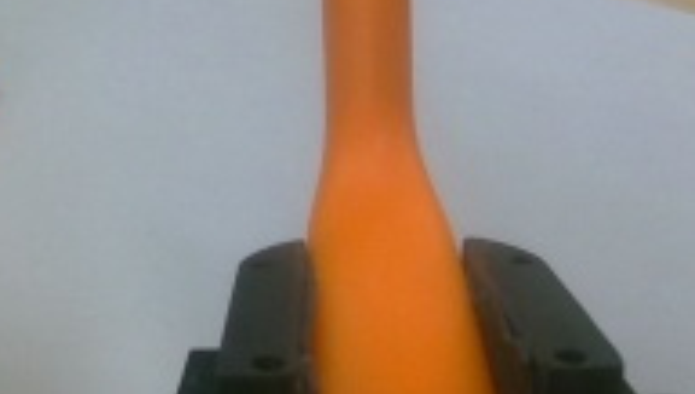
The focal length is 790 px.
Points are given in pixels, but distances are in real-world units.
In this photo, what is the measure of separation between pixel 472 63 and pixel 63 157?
6.21 inches

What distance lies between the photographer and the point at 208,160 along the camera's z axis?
0.889ft

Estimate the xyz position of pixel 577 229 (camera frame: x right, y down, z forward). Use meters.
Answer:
(0.067, 0.010, 0.232)

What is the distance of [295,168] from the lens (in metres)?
0.264

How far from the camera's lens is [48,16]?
0.373 metres

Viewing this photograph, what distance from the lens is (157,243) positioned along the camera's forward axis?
23.8 centimetres

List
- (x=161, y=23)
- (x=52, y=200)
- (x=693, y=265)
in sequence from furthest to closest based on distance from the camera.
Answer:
(x=161, y=23) → (x=52, y=200) → (x=693, y=265)

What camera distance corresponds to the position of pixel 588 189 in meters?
0.247

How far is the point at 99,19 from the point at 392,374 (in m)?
0.320

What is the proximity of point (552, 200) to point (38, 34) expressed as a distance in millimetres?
245

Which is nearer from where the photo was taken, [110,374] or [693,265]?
[110,374]

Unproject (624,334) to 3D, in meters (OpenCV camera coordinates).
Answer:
(0.070, 0.035, 0.200)

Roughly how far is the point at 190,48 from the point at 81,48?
0.050 m

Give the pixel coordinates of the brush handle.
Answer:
(389, 276)

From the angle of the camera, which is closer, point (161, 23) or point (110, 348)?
point (110, 348)

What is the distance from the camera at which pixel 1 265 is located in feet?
0.766

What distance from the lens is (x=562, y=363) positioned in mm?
75

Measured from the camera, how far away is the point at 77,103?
0.308 metres
